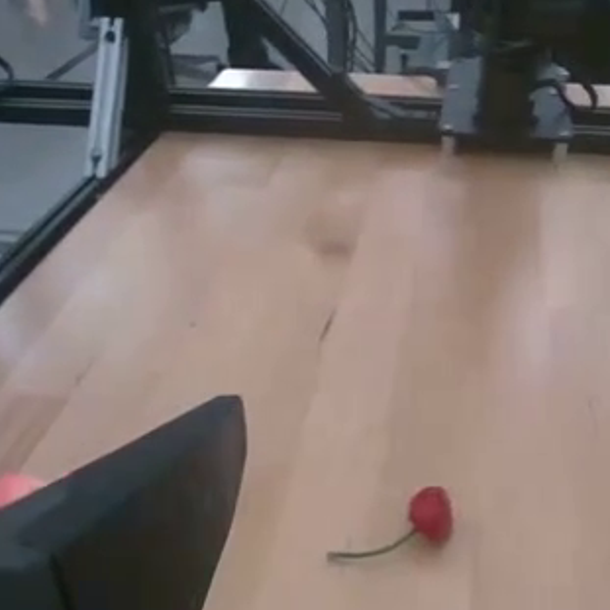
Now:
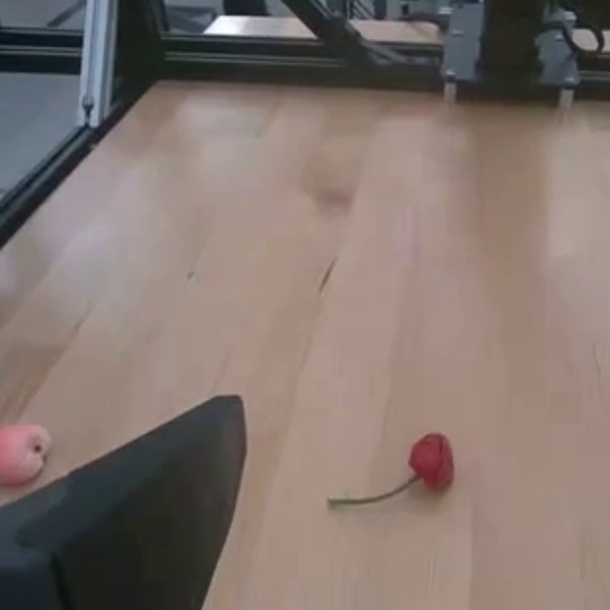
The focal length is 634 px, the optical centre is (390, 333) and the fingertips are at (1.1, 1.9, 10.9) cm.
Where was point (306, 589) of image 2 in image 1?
out of view
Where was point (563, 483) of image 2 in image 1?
[562, 536]
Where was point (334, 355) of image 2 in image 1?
[334, 406]
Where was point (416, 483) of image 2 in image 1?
[415, 536]
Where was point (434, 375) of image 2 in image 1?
[433, 426]
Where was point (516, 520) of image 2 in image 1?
[516, 575]
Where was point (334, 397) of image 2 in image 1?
[334, 448]
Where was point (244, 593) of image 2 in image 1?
out of view
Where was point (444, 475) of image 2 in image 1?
[443, 528]
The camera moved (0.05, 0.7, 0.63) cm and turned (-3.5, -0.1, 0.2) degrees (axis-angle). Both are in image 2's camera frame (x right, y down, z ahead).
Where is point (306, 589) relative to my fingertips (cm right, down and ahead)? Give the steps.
Match in image 1: out of view, so can't triangulate
Estimated depth ≈ 26.4 cm
Right of the camera = (x - centre x) * depth / focal length = (306 - 390) * 26.4 / 634 = -3.5 cm
Down from the camera = (y - centre y) * depth / focal length = (589 - 333) * 26.4 / 634 = 10.7 cm
From the fingertips = (right, down, depth) - fingertips = (-3.5, 10.7, 26.4) - (1.1, 1.9, 10.9) = (-4.6, 8.8, 15.5) cm
If I closed now, would that point be between the fingertips? no
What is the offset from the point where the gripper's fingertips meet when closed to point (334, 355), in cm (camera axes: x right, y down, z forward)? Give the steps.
Match in image 1: (334, 406)
Lens distortion: small, but there's too little parallax to triangulate reliably
Estimated depth ≈ 36.1 cm
Right of the camera = (x - centre x) * depth / focal length = (334 - 390) * 36.1 / 634 = -3.2 cm
Down from the camera = (y - centre y) * depth / focal length = (355 - 333) * 36.1 / 634 = 1.3 cm
From the fingertips = (right, down, depth) - fingertips = (-3.2, 1.3, 36.1) - (1.1, 1.9, 10.9) = (-4.3, -0.6, 25.2) cm
If I closed now, would that point be between the fingertips? no
